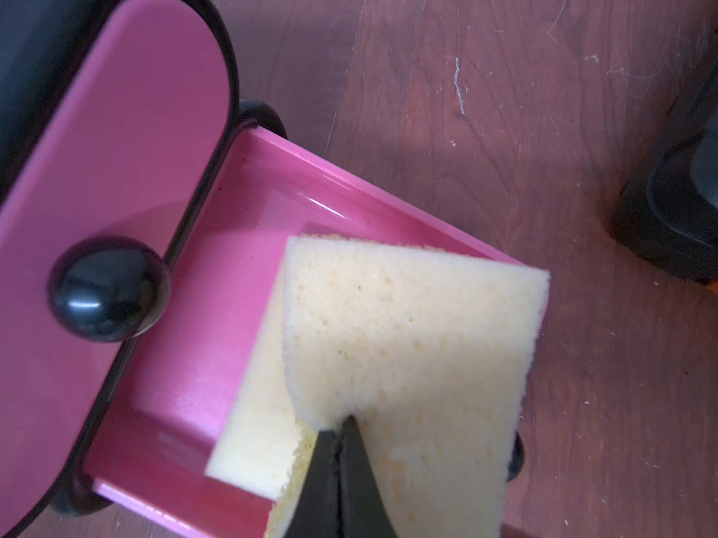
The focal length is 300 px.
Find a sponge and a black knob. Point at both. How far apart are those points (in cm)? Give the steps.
Sponge: pixel (410, 327), depth: about 8.4 cm
Black knob: pixel (108, 288), depth: about 8.5 cm
Difference across the image: about 8.5 cm
Depth difference = 8.5 - 8.4 = 0.1 cm
Straight-line distance = sqrt(difference across the image^2 + depth difference^2) = sqrt(8.5^2 + 0.1^2) = 8.5 cm
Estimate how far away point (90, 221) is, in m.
0.09
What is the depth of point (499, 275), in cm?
8.3
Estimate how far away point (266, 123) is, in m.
0.16
